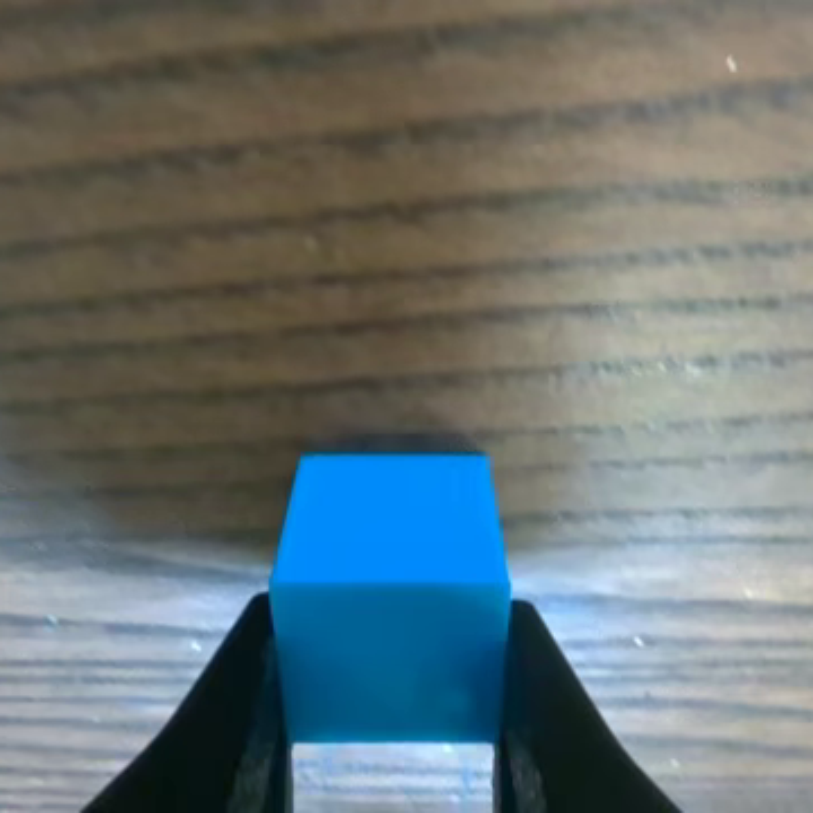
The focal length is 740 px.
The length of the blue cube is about 1.4 inches.
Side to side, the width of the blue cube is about 1.0 inches.
